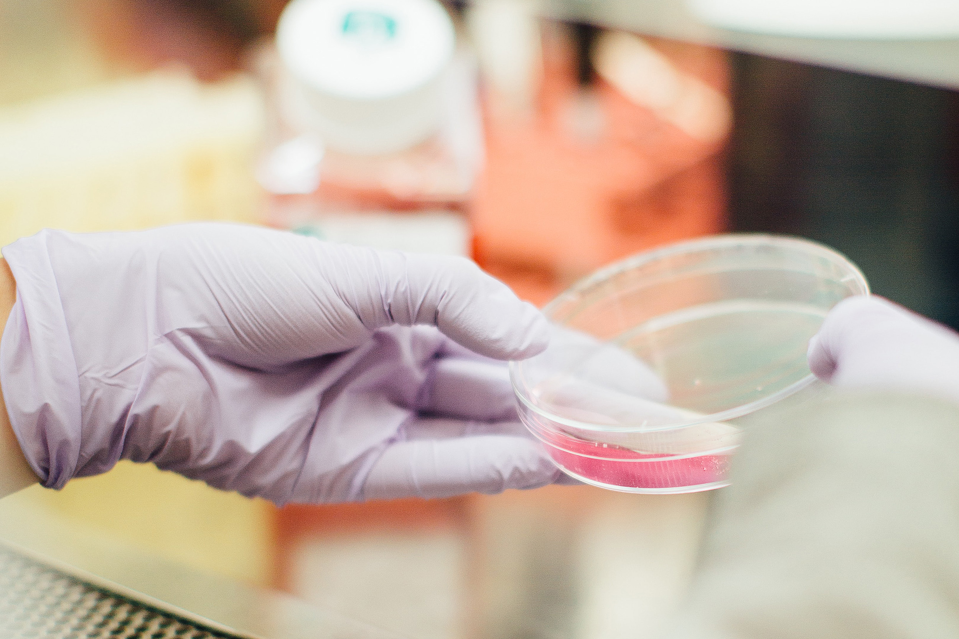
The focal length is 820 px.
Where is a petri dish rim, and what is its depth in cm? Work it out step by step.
Position in the image: (670, 253)
Endpoints: (515, 394), (843, 256)
Size in pixels = √((843 - 515)² + (394 - 256)²) = 356 px
Actual size ≈ 9.4 cm
Distance from the camera = focal length × actual size / size in pixels = 820 × 9.4 / 356 = 21.7 cm
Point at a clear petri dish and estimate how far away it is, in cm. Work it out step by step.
Position in the image: (677, 358)
Endpoints: (542, 439), (841, 255)
Size in pixels = √((841 - 542)² + (439 - 255)²) = 351 px
Actual size ≈ 9.2 cm
Distance from the camera = focal length × actual size / size in pixels = 820 × 9.2 / 351 = 21.5 cm
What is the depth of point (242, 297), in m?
0.180
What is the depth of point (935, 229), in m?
0.268
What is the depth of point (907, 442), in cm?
12.1
